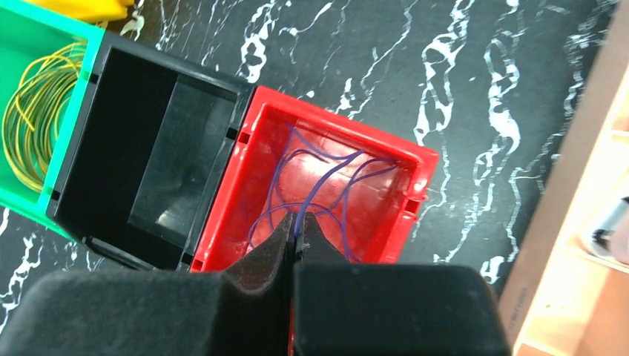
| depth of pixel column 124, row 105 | 9.9 inches |
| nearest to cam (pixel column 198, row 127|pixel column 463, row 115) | pixel column 463, row 115 |
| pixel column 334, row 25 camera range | 10.8 inches |
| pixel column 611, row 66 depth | 8.6 inches |
